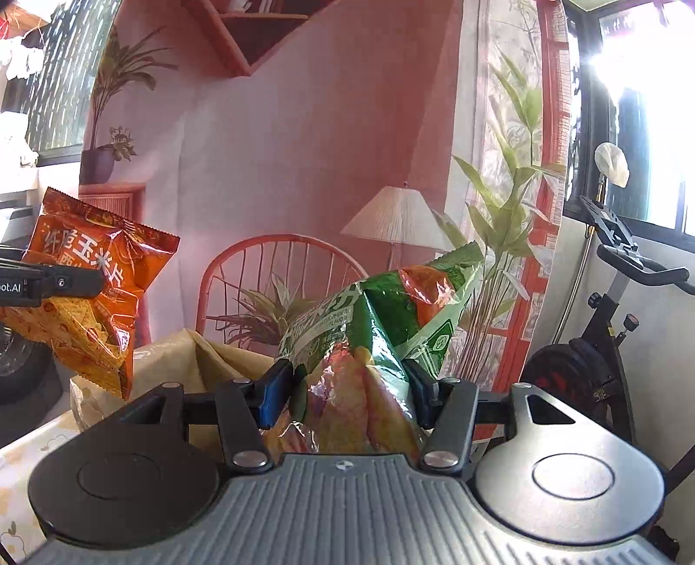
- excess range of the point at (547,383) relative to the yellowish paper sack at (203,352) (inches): 23.4
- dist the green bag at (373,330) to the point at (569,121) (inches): 35.5
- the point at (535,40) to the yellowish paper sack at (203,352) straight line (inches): 39.3
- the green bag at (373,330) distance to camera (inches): 4.5
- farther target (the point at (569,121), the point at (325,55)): point at (569,121)
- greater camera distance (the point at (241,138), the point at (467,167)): point at (467,167)
